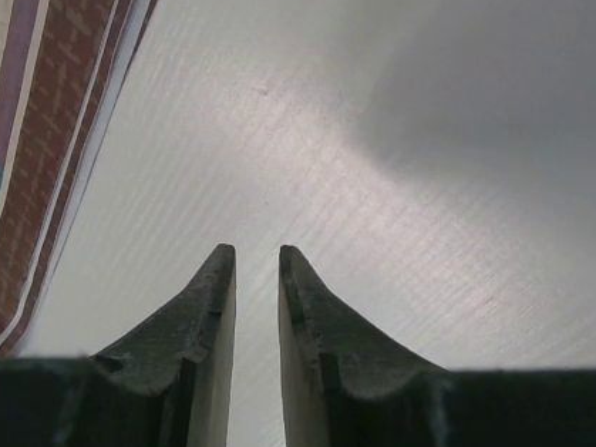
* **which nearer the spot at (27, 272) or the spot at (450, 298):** The spot at (450, 298).
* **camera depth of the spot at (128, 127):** 20.4cm.
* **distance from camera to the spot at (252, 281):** 21.0cm.
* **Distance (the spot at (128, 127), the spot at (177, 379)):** 15.7cm.
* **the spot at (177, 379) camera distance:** 6.6cm.
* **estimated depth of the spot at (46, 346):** 31.7cm.
